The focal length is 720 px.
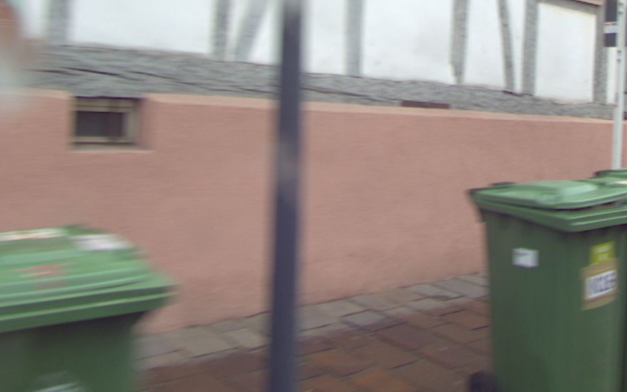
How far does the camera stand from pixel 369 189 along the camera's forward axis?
5479mm

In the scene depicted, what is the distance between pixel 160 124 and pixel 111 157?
348 millimetres

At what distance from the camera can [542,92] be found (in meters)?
6.76

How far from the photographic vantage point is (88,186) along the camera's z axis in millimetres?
4276

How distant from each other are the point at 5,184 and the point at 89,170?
17.5 inches

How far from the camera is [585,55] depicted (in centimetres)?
704

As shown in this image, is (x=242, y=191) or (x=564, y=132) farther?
(x=564, y=132)

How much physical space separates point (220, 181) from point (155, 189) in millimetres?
441

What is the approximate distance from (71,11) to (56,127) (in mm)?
665

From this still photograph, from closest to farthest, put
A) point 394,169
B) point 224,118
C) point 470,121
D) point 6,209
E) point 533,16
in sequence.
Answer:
point 6,209 → point 224,118 → point 394,169 → point 470,121 → point 533,16

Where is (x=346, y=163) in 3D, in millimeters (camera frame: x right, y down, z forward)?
(244, -233, 5291)

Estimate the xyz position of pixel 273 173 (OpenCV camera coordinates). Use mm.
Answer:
(-272, -147, 4958)

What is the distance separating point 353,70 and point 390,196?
983 mm

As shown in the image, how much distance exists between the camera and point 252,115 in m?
4.80

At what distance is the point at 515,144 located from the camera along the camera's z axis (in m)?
6.36

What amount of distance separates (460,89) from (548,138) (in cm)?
113

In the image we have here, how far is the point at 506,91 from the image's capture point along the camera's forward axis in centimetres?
643

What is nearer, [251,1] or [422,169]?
[251,1]

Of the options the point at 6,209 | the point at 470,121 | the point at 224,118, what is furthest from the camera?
the point at 470,121

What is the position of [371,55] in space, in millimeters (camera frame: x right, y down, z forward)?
(454, -1055, 5517)

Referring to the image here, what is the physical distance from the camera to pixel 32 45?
13.5 ft

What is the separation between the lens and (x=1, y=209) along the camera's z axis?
158 inches

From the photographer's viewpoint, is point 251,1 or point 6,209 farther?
point 251,1
